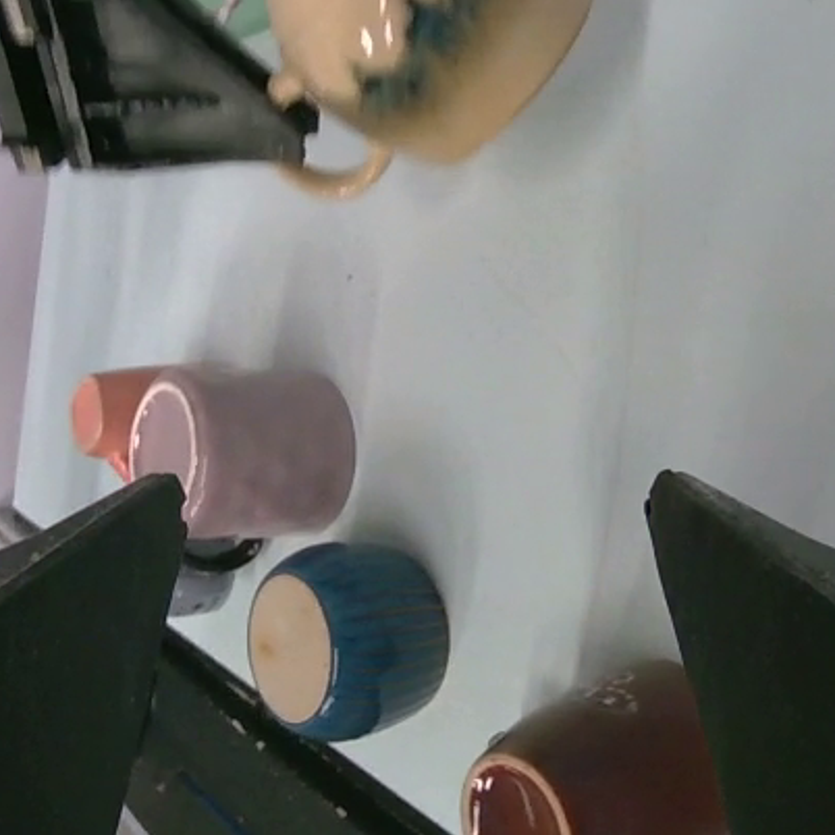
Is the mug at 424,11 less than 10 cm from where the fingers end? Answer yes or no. No.
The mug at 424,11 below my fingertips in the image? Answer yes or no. No.
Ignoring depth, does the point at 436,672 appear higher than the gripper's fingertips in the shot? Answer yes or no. No.
